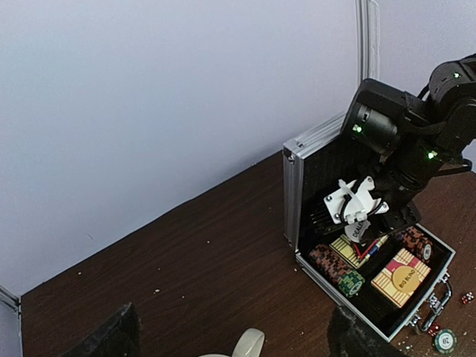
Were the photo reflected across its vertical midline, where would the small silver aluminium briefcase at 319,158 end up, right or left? Left.
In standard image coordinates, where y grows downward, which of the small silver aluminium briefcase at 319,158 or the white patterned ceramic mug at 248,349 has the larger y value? The white patterned ceramic mug.
